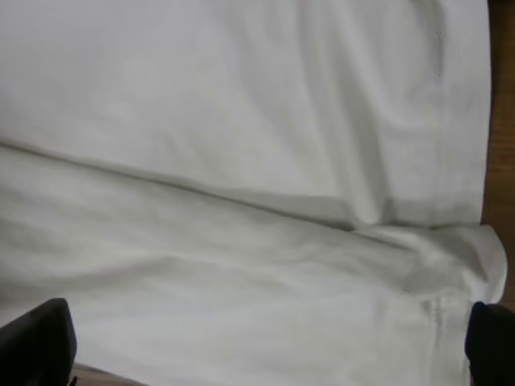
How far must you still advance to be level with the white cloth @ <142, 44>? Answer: 21.9 cm
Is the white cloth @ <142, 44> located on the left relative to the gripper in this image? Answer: yes
